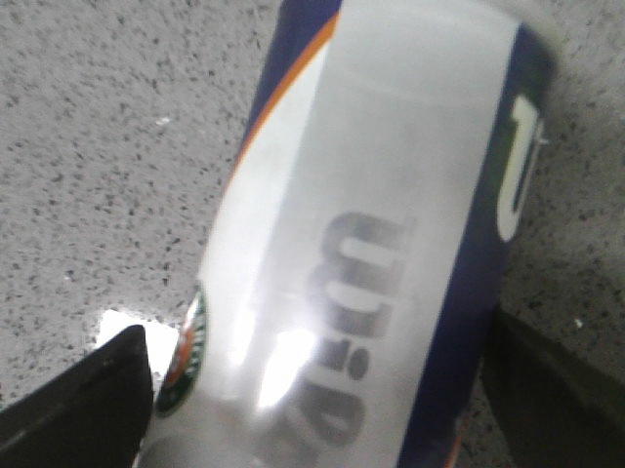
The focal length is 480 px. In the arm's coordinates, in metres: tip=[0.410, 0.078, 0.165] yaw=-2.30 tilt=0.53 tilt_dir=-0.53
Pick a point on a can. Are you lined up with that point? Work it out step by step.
Can: pixel (333, 335)
Where the gripper would land: (321, 354)
Offset right in the picture ≈ 0.005 m
Offset up in the picture ≈ 0.006 m
Picture right, in the arm's axes = (cos(yaw), sin(yaw)) = (cos(-2.30), sin(-2.30)) = (-0.666, -0.746)
Picture up, in the arm's axes = (-sin(yaw), cos(yaw)) = (0.746, -0.666)
Move = offset right × picture right + offset up × picture up = 0.005 × (-0.666, -0.746) + 0.006 × (0.746, -0.666) = (0.001, -0.008) m
Goal = tip + move = (0.410, 0.078) + (0.001, -0.008) = (0.411, 0.070) m
Distance to move = √(0.001² + (-0.008)²) = 0.008 m
Lined up (within 0.02 m)? 0.008 < 0.02, so yes
